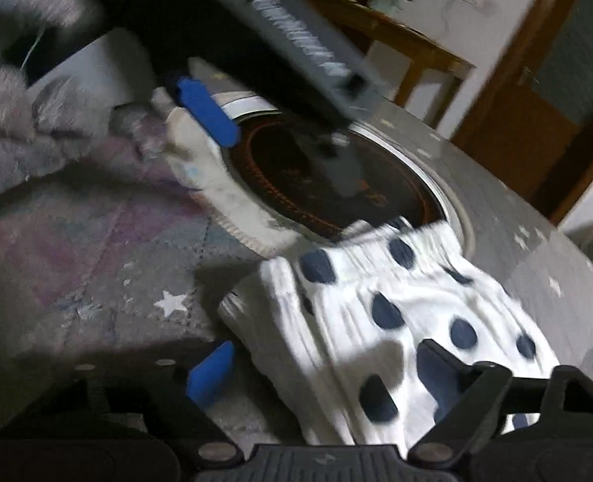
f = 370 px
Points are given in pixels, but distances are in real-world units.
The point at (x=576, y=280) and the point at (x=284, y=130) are 44 cm apart.
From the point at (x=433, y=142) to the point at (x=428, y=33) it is 196 cm.
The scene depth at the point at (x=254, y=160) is 32 cm.
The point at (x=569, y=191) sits 170 cm from the camera.
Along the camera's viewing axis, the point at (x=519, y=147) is 202 cm out.
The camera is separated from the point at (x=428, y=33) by 200 cm.
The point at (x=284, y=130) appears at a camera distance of 39 cm.
